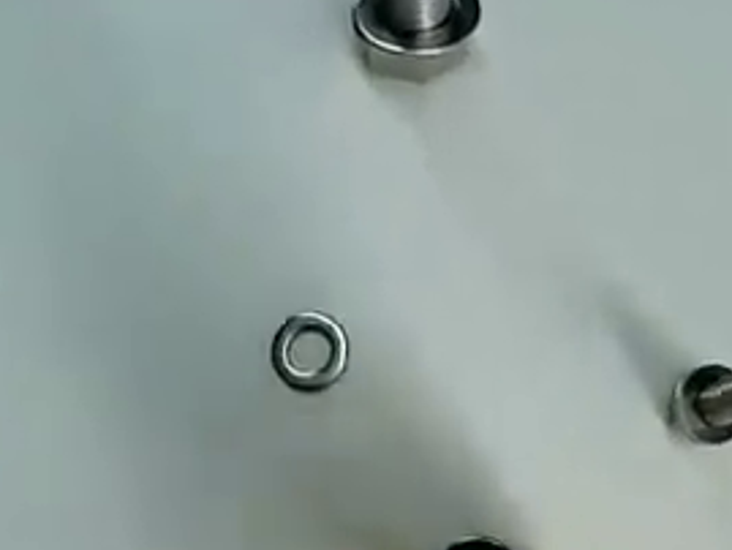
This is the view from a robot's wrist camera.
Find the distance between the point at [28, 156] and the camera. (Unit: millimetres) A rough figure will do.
184 millimeters.
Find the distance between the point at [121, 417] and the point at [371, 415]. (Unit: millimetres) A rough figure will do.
71 millimeters.
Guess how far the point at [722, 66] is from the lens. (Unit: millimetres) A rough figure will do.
164 millimeters.
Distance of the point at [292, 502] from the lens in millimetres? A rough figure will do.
133 millimeters.
